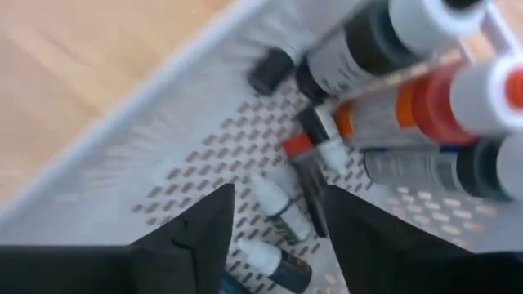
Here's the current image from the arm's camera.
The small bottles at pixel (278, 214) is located 5.5 centimetres from the end effector's fingertips.
